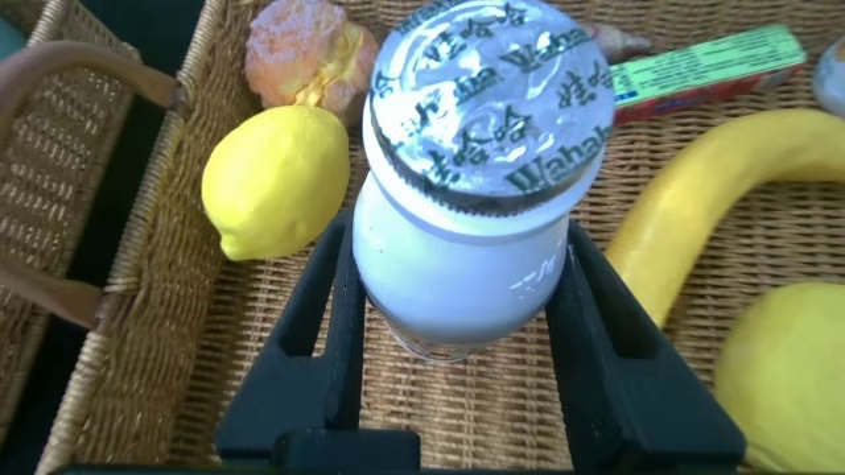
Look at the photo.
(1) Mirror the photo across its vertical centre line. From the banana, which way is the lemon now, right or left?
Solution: right
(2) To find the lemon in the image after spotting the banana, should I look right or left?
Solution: left
